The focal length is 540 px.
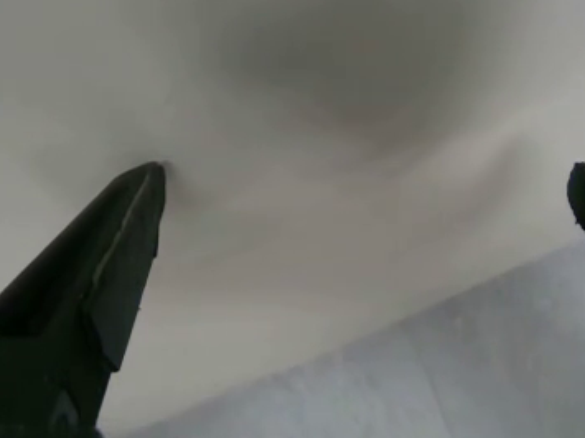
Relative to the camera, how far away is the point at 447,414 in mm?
620

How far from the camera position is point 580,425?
54.3 cm

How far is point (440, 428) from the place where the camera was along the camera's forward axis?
622mm

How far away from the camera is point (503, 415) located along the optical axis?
58.6 cm

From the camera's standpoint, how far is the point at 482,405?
1.962 ft
